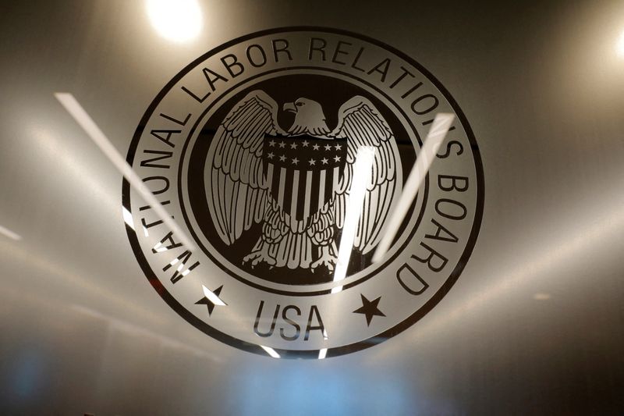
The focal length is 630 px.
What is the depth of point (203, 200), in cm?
89.9
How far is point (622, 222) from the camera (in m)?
0.860
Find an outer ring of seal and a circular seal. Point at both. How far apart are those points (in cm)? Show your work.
Outer ring of seal: pixel (343, 347), depth ≈ 83.8 cm
Circular seal: pixel (303, 193), depth ≈ 89.4 cm
Gap across the image ≈ 21.5 cm
Depth gap = 89.4 − 83.8 = 5.6 cm
Straight-line distance = √(gap across the image² + depth gap²) = √(21.5² + 5.6²) = 22.2 cm
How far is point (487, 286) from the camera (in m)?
0.855
